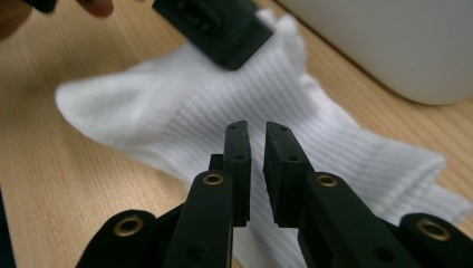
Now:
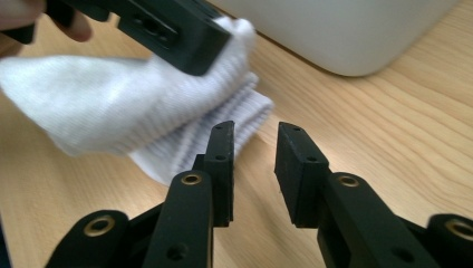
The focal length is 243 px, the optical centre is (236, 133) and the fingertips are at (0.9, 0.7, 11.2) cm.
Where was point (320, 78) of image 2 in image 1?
[385, 99]
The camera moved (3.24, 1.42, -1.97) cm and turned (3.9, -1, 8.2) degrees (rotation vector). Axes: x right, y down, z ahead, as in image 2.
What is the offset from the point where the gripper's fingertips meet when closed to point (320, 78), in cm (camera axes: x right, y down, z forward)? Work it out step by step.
Same point in image 1: (385, 99)
Lens distortion: small
Corrected for the turn = (385, 99) rotated by (-3.9, 1, -8.2) degrees = (384, 94)
Disparity in x = 384 - 320 = 64 px
Pixels from centre = 384 - 236 = 148 px
Depth = (focal length × move right - pixels from centre × move ahead) / disparity = (243 × 3.24 - 148 × (-1.97)) / 64 = (787.32 - (-291.56)) / 64 = 1078.88 / 64 = 16.9 cm
Right of the camera = (x - centre x) × depth / focal length = (320 - 236) × 16.9 / 243 = 5.8 cm
Down from the camera = (y - centre y) × depth / focal length = (78 - 133) × 16.9 / 243 = -3.8 cm
Offset = (right, down, depth) - fingertips = (5.8, -3.8, 16.9) - (0.9, 0.7, 11.2) = (4.9, -4.5, 5.7) cm
Between the fingers? no
